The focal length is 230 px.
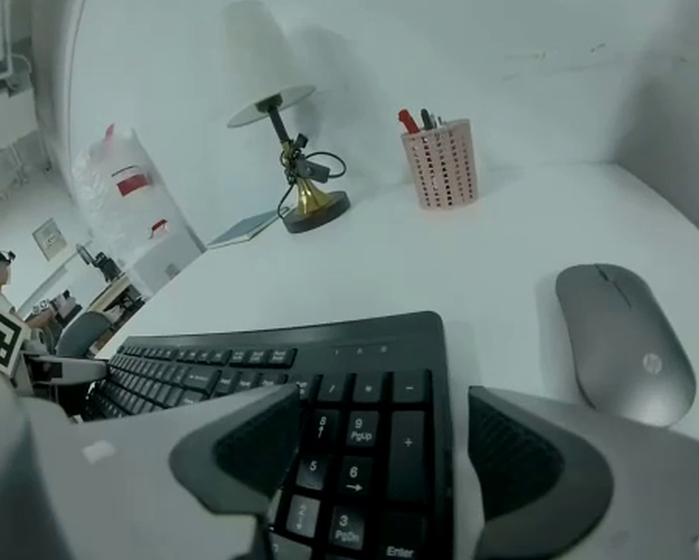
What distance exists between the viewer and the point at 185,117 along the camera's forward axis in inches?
21.18

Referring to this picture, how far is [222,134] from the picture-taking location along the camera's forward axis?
525 mm

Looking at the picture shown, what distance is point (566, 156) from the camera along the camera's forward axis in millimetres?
248

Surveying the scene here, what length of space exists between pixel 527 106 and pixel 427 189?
0.219 m

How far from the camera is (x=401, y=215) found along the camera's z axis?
31.0 centimetres

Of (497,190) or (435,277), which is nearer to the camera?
(435,277)

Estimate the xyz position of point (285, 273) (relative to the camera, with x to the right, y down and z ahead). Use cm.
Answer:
(-8.6, -0.9, 31.2)

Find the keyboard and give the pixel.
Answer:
(269, 355)

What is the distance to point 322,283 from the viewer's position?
25.5cm

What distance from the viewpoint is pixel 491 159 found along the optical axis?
31.3 cm

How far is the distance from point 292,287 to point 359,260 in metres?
0.084

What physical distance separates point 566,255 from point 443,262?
0.106m

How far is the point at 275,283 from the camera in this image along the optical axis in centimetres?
29.8

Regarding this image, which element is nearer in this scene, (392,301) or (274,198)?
(392,301)

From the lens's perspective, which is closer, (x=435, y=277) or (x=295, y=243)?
(x=435, y=277)

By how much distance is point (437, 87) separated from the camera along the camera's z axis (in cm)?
28.3

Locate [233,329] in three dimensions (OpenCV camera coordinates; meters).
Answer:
(-0.133, 0.056, 0.257)

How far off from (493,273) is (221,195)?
2.568 ft
